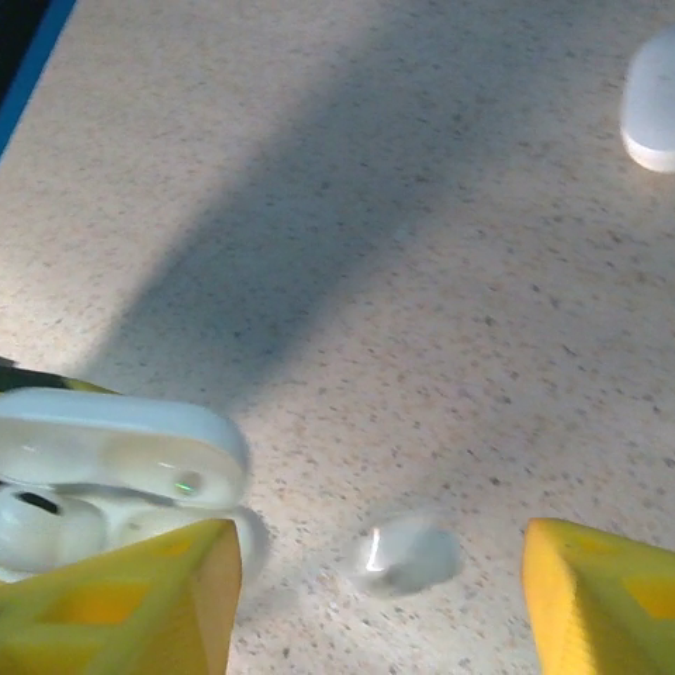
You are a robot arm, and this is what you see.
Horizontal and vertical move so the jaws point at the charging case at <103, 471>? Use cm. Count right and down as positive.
-5.4, -0.2
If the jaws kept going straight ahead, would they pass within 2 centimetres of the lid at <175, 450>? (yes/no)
No.
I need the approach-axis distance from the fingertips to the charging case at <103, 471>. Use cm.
1.7
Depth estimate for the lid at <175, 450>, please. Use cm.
10.2
